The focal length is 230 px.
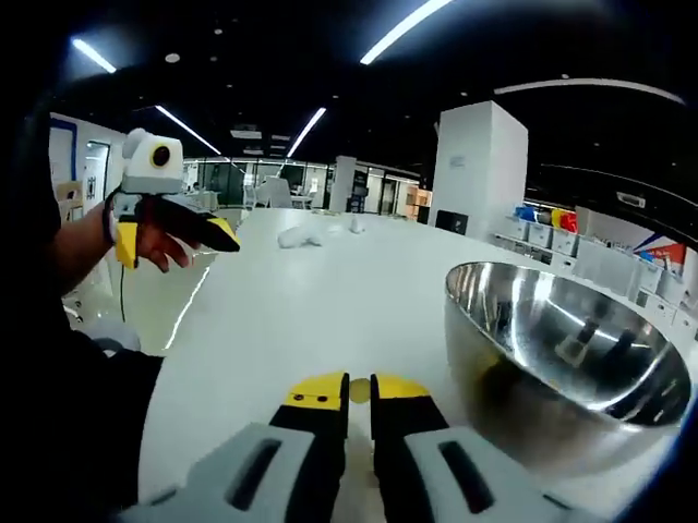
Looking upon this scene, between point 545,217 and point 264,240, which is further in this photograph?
point 545,217

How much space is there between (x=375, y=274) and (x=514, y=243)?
2.700 metres

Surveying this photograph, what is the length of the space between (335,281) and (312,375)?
0.197m

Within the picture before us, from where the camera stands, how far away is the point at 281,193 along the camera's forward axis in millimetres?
2115

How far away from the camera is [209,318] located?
0.193 meters

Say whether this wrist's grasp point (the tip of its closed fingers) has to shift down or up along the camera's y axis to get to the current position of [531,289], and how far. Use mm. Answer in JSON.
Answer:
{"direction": "up", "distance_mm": 34}

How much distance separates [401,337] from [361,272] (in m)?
0.191

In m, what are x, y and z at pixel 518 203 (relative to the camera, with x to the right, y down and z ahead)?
(2.365, -0.888, 2.774)

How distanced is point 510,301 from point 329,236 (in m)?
0.582

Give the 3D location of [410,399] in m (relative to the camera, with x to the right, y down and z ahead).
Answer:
(0.020, 0.054, 0.077)

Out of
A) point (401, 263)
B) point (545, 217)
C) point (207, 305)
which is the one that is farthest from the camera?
point (545, 217)

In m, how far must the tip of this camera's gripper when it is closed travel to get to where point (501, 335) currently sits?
0.090

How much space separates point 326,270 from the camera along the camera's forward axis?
1.257ft

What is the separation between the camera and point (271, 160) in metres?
5.877

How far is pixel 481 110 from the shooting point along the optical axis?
2.305 meters

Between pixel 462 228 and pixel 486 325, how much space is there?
9.460 feet

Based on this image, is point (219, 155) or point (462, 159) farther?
point (219, 155)

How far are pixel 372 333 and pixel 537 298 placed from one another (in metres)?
0.156

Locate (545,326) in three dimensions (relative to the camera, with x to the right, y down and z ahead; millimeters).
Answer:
(147, 51, 133)

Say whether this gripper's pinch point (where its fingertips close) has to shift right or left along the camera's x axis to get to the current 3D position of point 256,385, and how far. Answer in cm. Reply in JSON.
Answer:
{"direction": "left", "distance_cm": 8.3}

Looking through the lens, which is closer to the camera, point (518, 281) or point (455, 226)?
point (518, 281)

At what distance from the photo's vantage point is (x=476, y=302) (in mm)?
141

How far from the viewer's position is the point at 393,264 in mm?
474

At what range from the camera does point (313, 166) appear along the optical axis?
6012 millimetres

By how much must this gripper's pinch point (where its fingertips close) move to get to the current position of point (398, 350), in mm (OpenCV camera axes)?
(23, 24, 68)

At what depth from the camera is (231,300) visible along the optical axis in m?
0.238

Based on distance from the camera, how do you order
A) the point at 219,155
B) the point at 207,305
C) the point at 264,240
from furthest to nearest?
the point at 219,155 → the point at 264,240 → the point at 207,305
